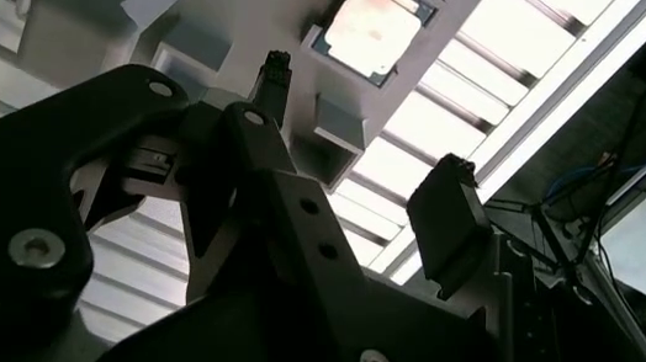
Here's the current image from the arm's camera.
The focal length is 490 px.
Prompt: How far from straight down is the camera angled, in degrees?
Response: 37 deg

